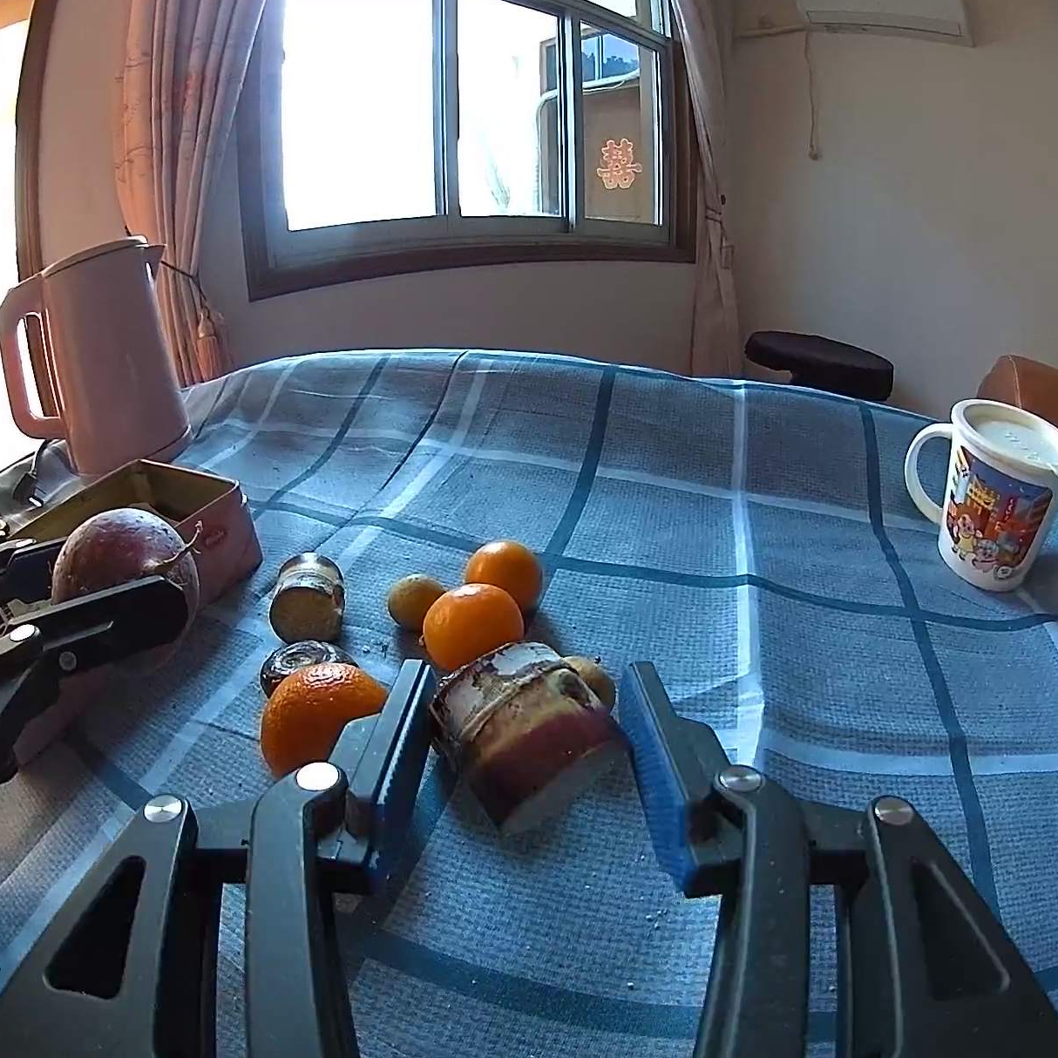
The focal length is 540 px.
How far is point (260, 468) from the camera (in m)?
0.399
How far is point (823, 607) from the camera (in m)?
0.242
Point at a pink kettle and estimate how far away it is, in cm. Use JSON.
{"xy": [93, 303], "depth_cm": 33.4}
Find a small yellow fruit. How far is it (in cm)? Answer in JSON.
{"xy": [413, 594], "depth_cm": 23.1}
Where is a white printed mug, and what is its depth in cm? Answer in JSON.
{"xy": [980, 527], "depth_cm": 23.1}
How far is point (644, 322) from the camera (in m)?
2.006
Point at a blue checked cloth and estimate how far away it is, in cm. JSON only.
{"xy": [737, 535], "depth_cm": 29.9}
